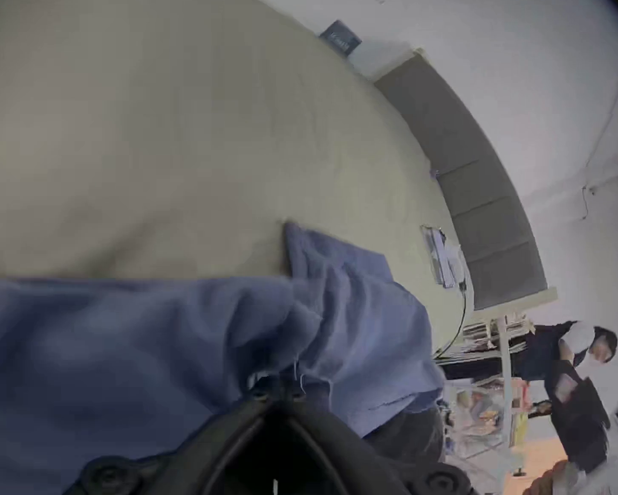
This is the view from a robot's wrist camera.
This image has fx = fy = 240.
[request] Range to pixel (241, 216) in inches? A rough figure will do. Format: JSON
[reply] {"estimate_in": 7}
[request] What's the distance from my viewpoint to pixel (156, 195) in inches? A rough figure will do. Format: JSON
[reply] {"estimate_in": 5}
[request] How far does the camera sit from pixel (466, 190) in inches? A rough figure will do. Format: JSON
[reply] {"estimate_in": 29}
